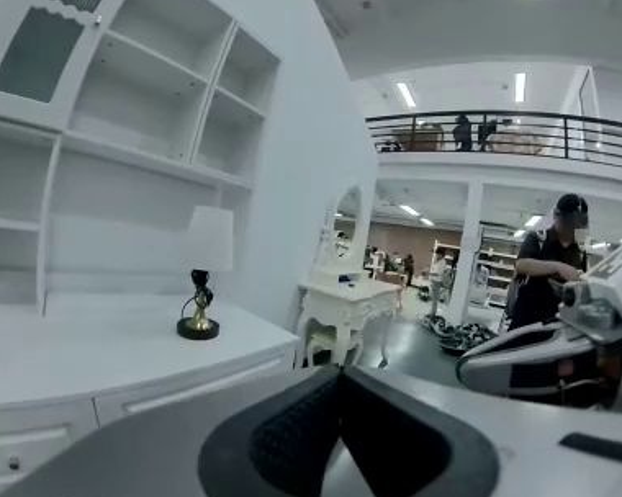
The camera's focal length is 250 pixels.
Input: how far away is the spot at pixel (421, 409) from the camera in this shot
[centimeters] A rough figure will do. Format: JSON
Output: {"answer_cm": 7}
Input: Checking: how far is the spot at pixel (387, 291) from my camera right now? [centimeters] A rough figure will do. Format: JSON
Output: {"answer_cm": 201}
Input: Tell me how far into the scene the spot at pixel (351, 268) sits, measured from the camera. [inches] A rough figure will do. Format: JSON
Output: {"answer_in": 90}
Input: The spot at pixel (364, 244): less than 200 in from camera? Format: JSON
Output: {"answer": true}
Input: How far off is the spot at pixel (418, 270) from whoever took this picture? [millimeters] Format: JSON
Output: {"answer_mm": 5396}
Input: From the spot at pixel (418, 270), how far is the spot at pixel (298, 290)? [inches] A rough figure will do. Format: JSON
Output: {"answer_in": 174}
